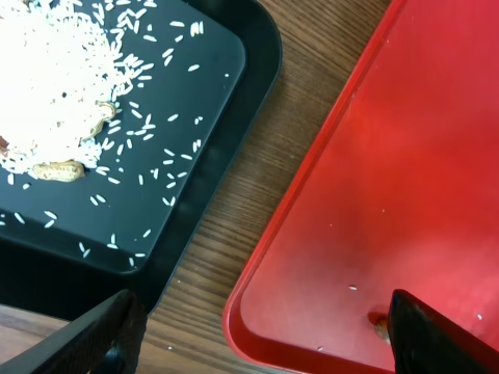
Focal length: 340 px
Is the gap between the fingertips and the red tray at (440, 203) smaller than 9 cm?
Nope
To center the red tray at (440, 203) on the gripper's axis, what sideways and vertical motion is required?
13.5 cm to the right, 5.2 cm down
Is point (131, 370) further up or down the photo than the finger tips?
Down
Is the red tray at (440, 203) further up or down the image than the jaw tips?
Up
